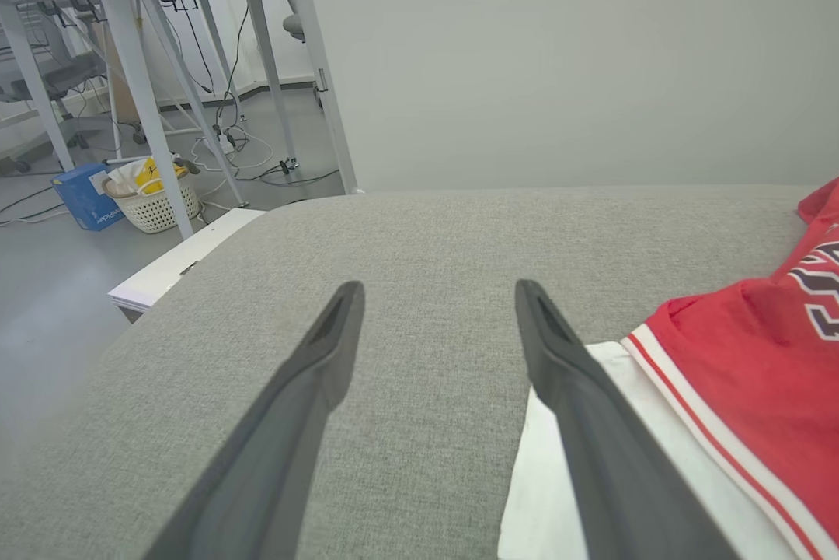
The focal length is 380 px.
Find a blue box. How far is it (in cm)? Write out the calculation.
Location: (95, 211)
Opposite edges: (76, 168), (103, 228)
Apparent size = √((103 − 76)² + (228 − 168)²) = 66 px
True size ≈ 21.5 cm
Distance from the camera = focal length × true size / apparent size = 380 × 21.5 / 66 = 123.8 cm
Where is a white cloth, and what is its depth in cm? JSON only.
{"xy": [540, 522], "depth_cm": 15.3}
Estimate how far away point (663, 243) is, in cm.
28.2
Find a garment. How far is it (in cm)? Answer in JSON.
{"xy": [778, 358], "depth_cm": 18.2}
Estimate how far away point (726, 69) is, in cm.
48.6
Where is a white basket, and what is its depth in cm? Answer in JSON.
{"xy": [147, 208], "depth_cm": 119.9}
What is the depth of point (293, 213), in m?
0.435
